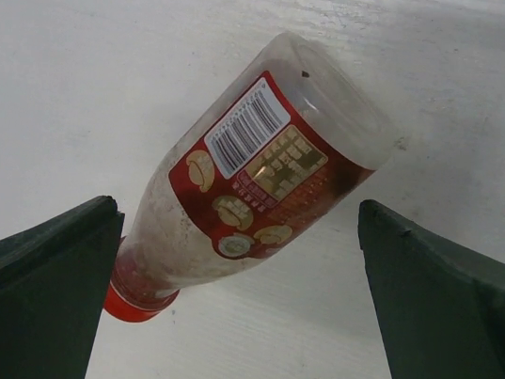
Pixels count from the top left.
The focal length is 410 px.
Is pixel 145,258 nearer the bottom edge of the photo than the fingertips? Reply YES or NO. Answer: YES
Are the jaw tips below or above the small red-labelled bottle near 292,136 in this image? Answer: below
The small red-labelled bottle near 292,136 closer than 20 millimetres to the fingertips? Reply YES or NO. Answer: NO
